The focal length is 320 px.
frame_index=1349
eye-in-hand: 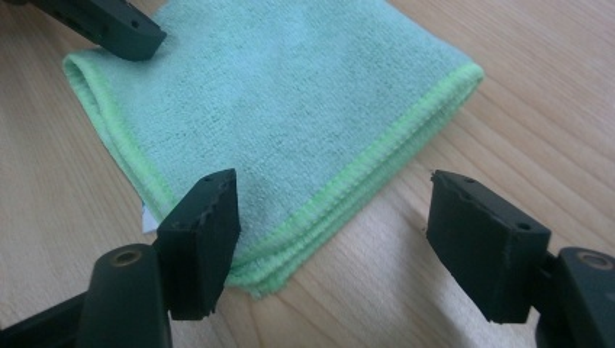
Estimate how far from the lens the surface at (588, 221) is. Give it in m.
0.111 m

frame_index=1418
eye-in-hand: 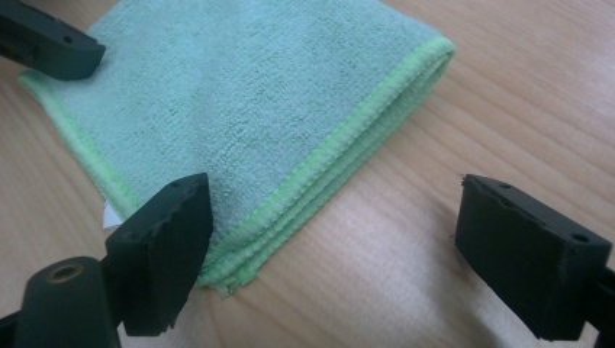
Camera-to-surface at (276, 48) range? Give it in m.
0.104 m

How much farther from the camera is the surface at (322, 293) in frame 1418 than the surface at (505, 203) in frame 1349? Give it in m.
0.027 m

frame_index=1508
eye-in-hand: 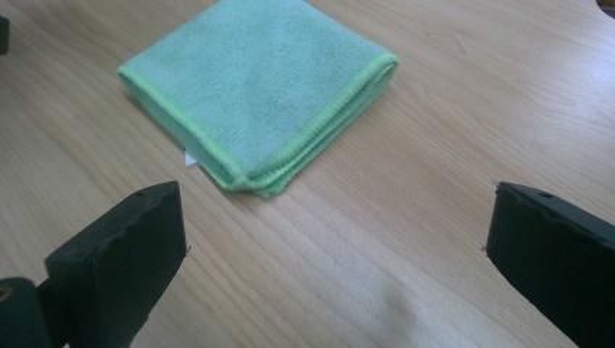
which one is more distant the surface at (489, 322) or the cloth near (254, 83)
The cloth near (254, 83)

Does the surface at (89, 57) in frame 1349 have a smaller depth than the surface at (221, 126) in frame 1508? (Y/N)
Y

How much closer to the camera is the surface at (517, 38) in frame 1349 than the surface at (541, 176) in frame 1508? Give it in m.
0.022 m

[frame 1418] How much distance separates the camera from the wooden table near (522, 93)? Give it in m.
0.128 m

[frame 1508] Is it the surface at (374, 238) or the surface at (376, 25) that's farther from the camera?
The surface at (376, 25)

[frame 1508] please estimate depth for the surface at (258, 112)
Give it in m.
0.169 m

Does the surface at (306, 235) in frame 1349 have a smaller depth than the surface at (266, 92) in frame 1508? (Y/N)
Y

